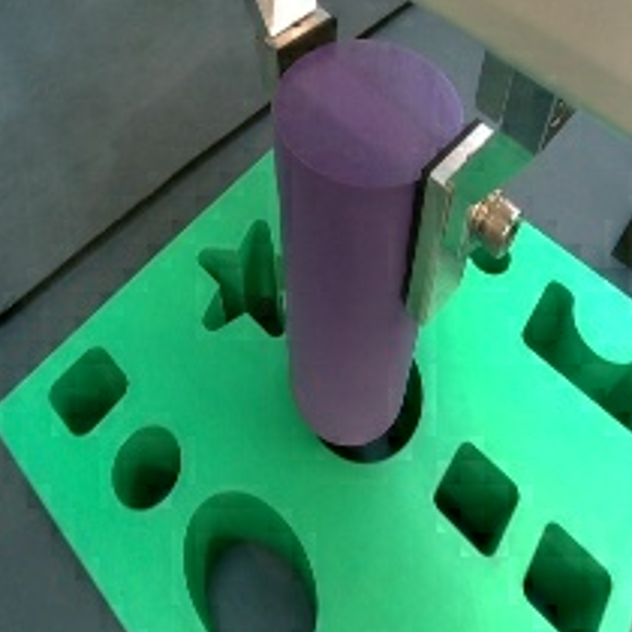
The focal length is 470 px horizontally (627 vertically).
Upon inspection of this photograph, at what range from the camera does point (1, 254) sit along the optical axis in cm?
27.3

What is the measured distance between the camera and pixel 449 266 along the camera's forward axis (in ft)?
0.397

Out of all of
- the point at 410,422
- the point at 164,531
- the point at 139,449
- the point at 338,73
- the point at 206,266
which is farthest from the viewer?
the point at 206,266

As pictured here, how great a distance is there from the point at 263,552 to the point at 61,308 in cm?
16.5

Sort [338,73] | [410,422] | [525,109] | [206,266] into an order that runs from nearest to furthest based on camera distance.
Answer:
[525,109]
[338,73]
[410,422]
[206,266]

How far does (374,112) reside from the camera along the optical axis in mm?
120

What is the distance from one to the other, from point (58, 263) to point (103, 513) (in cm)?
15.6

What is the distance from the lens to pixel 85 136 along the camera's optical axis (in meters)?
0.295

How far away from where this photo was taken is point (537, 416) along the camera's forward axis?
20.1 cm

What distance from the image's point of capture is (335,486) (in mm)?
186

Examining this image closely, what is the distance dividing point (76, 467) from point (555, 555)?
0.195 meters

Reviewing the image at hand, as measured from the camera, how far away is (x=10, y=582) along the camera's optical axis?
0.215 metres

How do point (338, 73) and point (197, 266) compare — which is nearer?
point (338, 73)

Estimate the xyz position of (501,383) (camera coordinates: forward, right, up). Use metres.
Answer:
(0.208, 0.083, -0.023)

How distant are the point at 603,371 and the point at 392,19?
32.2 cm

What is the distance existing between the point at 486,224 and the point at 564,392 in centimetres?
12.8

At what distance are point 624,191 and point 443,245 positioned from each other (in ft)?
0.997

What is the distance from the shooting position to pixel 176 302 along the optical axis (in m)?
0.225

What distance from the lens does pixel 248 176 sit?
0.264 meters

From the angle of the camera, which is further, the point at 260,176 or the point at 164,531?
the point at 260,176

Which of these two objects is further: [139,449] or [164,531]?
[139,449]

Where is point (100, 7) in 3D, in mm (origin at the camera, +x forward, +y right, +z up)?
(296, -134, 144)

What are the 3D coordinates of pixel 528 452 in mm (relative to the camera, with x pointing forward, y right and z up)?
(193, 89, -43)
